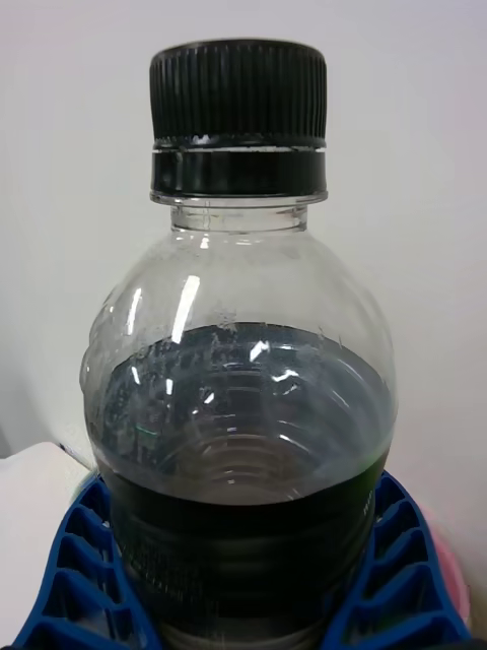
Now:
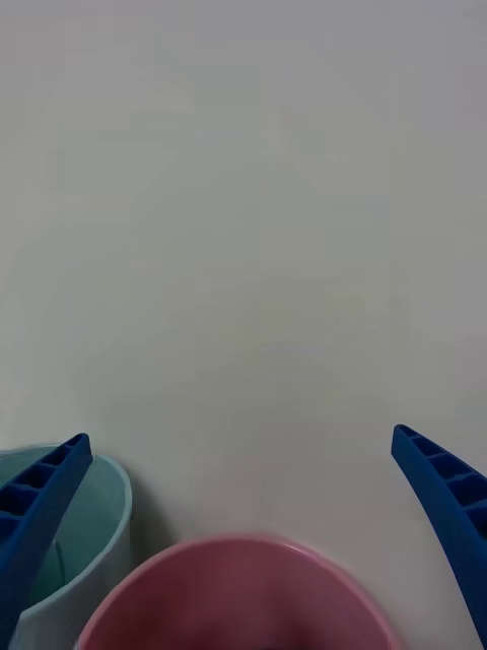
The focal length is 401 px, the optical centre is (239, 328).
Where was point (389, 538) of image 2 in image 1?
[437, 471]
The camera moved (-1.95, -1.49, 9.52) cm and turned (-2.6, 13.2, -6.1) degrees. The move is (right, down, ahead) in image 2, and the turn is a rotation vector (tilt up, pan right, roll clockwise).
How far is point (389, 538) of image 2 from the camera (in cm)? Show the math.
In image 1: (437, 471)
Lens distortion: small
Corrected for the turn = (437, 471) rotated by (2.6, -13.2, 6.1) degrees = (317, 455)
Disparity in y = 455 - 538 = -83 px
Pixels from centre = 455 - 328 = 127 px
Depth = (focal length × move down - pixels from centre × move ahead) / disparity = (401 × (-1.49) - 127 × 9.52) / (-83) = (-597.49 - 1209.04) / (-83) = -1806.53 / (-83) = 21.8 cm
